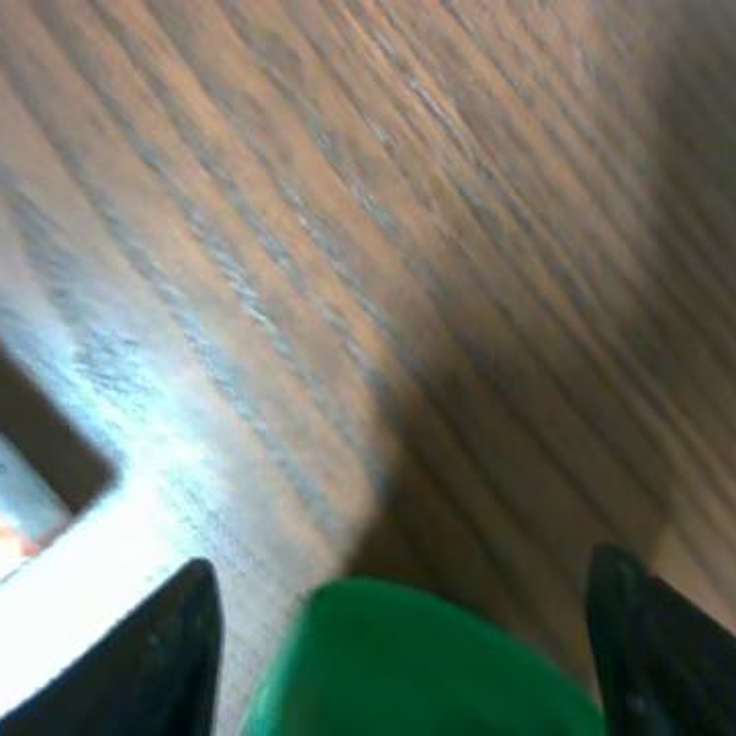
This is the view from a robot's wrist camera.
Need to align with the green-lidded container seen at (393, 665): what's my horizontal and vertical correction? Right by 0.1 cm; down by 4.6 cm.
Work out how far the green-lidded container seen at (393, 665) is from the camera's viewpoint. Approx. 14.2 cm.
